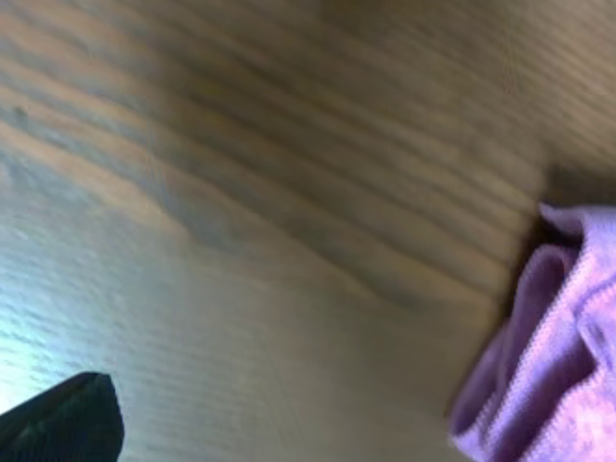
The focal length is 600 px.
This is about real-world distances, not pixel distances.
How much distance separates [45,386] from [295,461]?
9.3 cm

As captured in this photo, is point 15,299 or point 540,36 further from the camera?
point 540,36

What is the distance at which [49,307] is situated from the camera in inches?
8.33

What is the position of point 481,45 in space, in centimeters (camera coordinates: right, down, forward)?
(7.3, -7.8, 24.3)

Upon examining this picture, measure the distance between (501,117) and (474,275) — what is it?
69mm

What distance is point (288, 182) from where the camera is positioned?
22.8cm

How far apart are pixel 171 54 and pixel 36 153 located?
2.13 inches

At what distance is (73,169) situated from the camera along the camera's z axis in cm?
20.9

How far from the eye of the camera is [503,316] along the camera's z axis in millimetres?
258

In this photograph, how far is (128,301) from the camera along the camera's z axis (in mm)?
218

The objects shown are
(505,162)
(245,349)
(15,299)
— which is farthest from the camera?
(505,162)

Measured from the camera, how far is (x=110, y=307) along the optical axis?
217mm

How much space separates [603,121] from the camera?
262mm

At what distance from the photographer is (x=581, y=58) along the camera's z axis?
256mm

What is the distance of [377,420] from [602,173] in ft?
0.494

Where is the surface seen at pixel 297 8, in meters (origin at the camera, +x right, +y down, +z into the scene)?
(-0.003, -0.083, 0.222)

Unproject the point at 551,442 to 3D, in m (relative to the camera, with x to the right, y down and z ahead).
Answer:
(0.090, 0.078, 0.217)

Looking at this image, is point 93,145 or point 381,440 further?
point 381,440

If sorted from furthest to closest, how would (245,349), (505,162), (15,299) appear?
(505,162)
(245,349)
(15,299)

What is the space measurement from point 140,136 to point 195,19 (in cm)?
4.5

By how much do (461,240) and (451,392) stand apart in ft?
0.213

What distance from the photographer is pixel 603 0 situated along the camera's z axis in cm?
25.7

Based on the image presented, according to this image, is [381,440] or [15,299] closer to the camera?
[15,299]
